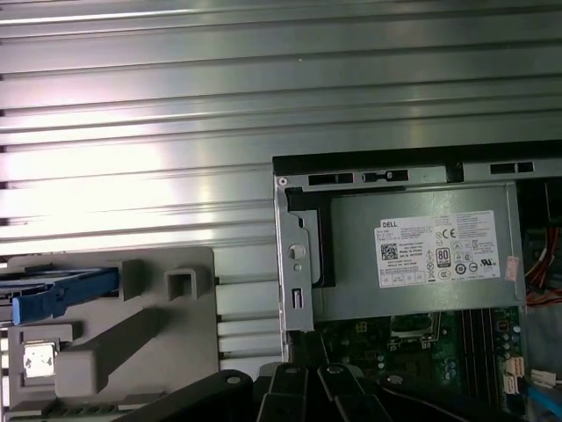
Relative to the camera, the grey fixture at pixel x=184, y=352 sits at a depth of 0.362 m.
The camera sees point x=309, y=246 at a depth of 0.203 m.
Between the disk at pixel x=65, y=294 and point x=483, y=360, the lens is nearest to the disk at pixel x=65, y=294.
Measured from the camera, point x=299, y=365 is 0.117 m away.
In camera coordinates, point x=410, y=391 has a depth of 0.099 m.
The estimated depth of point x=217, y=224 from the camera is 0.374 m.
